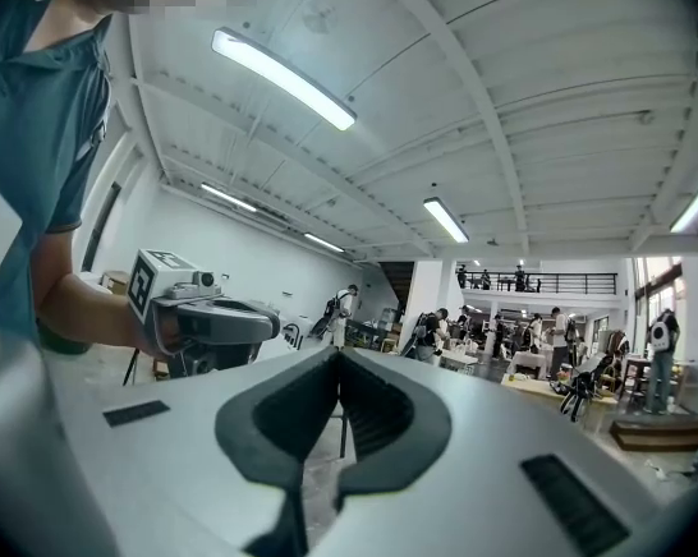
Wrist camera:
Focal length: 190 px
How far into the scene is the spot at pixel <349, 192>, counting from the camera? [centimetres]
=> roughly 239 cm
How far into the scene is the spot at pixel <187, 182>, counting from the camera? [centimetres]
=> roughly 319 cm
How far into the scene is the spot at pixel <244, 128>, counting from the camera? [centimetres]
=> roughly 145 cm
